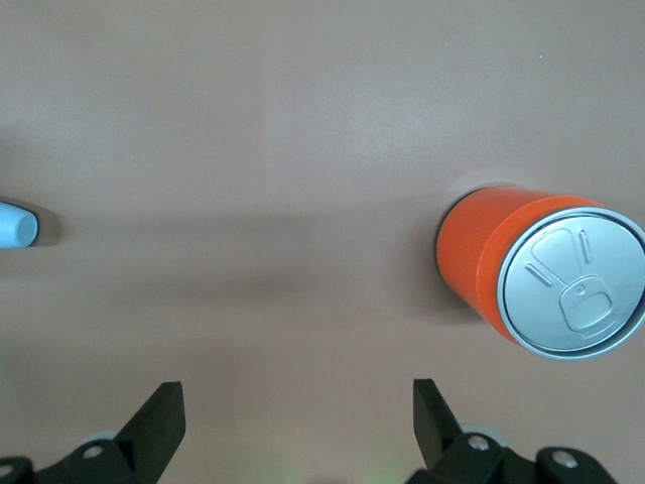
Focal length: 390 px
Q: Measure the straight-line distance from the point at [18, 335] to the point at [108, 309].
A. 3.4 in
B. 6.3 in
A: B
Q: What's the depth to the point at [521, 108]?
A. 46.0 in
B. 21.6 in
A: B
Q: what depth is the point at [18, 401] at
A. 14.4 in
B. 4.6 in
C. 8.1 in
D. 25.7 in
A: D
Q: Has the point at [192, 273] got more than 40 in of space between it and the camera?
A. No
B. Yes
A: A
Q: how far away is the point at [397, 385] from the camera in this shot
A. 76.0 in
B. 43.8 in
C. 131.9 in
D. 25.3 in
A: D
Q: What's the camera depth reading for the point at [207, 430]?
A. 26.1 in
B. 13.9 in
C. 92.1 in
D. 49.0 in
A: A
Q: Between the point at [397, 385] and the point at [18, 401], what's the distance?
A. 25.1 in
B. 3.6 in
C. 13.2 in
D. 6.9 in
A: A
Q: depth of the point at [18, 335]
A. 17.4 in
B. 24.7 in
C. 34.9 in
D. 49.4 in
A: B
